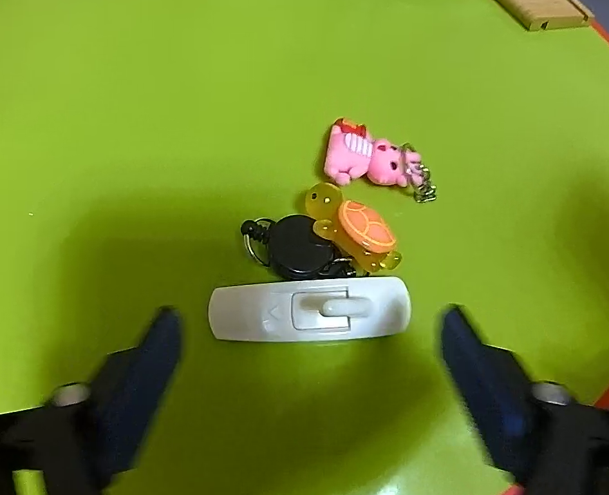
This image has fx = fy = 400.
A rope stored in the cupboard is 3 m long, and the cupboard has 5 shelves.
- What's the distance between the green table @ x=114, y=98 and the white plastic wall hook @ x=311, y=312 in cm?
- 14.7 cm.
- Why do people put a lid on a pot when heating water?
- A lid keeps the heat in, so the water boils faster.
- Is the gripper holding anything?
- No, its fingers are open and not holding anything.
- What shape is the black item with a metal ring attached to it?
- Round, like a disc
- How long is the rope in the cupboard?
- 3 m
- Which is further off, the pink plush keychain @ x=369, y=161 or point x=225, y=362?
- The pink plush keychain @ x=369, y=161.
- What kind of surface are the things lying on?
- They are lying on a smooth, bright green surface.
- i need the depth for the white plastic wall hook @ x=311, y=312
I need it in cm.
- 14.1 cm.
